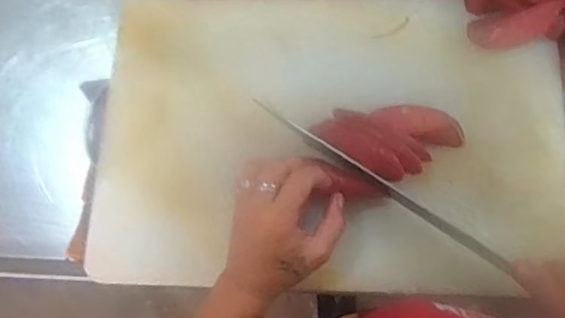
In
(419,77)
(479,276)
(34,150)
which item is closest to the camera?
(479,276)

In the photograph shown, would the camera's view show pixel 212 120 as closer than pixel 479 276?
No

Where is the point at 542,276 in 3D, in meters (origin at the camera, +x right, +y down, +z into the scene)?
(0.202, 0.091, 0.404)

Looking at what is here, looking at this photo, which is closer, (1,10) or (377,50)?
(377,50)

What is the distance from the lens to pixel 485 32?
19.93 inches

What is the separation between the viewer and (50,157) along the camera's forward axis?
22.73 inches

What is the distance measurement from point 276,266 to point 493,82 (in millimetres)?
270

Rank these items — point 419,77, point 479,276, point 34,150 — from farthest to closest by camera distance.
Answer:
point 34,150, point 419,77, point 479,276

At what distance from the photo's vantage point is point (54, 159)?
22.68 inches

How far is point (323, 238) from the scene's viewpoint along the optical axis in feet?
1.454

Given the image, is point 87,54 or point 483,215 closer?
point 483,215

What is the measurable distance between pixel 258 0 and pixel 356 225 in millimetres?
250

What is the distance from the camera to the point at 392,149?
0.469m

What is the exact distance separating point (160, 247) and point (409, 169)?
239 mm

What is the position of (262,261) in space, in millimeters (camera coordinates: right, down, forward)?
(-15, 81, 431)

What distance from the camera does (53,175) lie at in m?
0.571

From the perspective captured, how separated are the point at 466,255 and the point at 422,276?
1.77 inches

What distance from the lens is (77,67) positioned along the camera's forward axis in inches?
23.44

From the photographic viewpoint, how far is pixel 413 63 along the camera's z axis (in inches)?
20.65

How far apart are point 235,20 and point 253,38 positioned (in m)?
0.027

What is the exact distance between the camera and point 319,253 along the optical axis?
1.434 feet

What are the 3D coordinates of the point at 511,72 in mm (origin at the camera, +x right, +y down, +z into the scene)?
(221, -83, 504)

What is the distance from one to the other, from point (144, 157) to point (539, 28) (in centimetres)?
40.2
